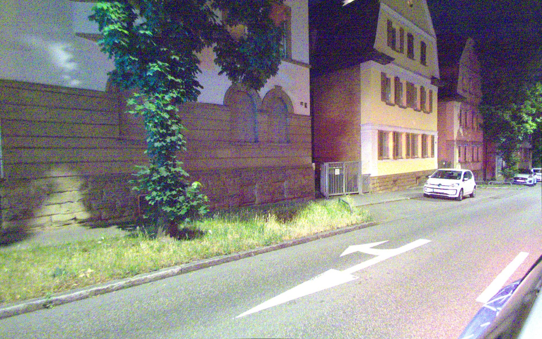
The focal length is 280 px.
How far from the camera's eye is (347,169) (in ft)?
51.9

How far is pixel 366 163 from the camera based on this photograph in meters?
14.9

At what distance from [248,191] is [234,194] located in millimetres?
681

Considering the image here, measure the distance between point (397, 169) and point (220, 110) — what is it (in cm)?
1204

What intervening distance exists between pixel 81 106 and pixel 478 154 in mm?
32477

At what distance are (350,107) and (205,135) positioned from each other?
9872 millimetres

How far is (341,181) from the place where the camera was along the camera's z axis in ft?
42.7

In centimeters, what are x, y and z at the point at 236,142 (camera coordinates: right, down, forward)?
(-99, -75, 905)

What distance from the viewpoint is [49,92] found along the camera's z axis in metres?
5.99

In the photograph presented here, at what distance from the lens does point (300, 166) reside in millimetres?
11040

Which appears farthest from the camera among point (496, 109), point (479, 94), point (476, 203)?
point (479, 94)

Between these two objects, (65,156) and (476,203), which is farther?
(476,203)

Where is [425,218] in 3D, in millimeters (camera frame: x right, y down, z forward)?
(4630, 1481, 8201)

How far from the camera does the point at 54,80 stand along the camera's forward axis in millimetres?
6094

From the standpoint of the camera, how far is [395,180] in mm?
16395

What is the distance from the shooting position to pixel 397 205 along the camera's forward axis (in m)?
10.7

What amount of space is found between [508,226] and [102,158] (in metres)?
10.3

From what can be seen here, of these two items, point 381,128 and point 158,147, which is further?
point 381,128

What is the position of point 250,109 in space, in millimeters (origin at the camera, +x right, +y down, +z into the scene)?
(-578, -1883, 9686)

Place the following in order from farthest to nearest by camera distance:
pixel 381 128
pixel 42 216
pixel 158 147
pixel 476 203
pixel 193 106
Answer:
pixel 381 128, pixel 476 203, pixel 193 106, pixel 42 216, pixel 158 147

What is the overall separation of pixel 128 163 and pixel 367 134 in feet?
38.7

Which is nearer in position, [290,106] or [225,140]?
[225,140]

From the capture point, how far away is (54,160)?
19.9 feet
